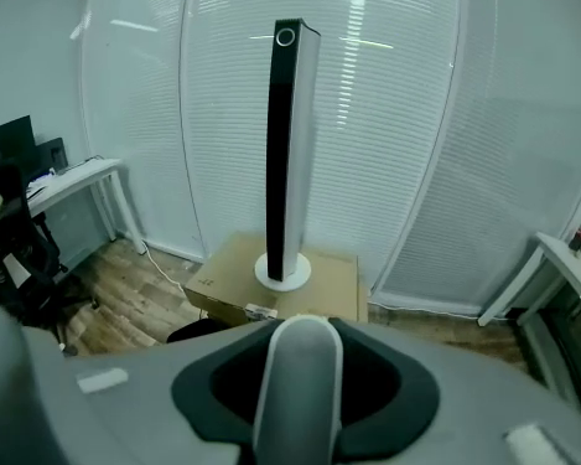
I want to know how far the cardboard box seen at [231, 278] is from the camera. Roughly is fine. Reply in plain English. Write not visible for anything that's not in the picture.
Approximately 77 cm.
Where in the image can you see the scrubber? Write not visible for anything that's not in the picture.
not visible
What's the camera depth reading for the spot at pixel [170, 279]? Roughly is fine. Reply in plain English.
The camera is 118 cm from the spot at pixel [170, 279].
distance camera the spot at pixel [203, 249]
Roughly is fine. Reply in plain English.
I'd estimate 126 cm.
